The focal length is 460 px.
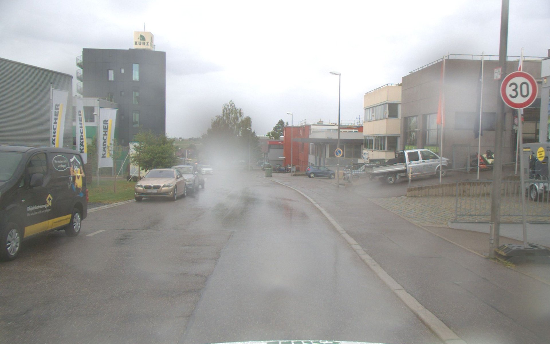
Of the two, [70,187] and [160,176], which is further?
[160,176]

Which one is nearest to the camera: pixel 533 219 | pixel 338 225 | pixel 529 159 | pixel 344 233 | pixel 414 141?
pixel 344 233

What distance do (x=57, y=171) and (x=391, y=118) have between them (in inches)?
1671

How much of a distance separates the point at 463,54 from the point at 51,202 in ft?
25.7

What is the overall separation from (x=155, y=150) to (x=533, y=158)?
26508mm

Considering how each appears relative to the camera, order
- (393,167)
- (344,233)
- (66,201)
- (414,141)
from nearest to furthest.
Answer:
1. (66,201)
2. (344,233)
3. (393,167)
4. (414,141)

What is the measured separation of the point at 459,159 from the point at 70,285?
104 feet

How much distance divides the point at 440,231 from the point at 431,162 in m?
20.2

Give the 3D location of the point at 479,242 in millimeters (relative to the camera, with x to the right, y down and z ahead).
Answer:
(4157, 1438, 9605)

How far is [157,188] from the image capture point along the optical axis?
21018mm

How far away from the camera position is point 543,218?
13.8m

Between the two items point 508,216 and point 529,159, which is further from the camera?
point 529,159

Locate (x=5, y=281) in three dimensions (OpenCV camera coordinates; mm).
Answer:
(-3572, 1396, 6041)

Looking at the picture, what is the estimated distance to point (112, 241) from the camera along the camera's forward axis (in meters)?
9.46

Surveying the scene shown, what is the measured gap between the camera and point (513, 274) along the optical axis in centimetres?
707

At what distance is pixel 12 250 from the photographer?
727 cm

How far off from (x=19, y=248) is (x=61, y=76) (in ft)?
100

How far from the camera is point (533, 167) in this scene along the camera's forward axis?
798 inches

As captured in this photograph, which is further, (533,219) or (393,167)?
(393,167)

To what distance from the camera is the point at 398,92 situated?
48070mm

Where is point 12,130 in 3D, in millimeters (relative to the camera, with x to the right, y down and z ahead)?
(-17069, -2393, 29539)

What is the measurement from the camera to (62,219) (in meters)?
9.24

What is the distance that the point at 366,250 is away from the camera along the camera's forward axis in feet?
28.9
